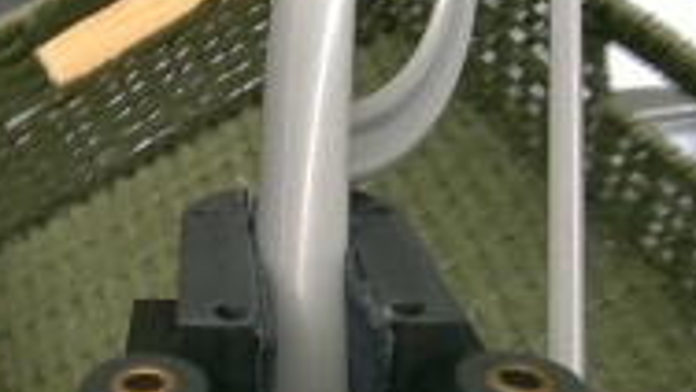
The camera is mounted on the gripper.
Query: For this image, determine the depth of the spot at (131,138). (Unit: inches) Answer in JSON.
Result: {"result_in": 15.3}
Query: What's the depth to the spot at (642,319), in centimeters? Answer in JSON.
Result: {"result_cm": 32.3}
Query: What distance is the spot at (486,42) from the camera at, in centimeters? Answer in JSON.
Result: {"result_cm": 34.8}
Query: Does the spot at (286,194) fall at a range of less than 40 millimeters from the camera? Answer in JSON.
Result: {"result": false}
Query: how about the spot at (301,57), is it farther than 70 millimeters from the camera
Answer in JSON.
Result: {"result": true}
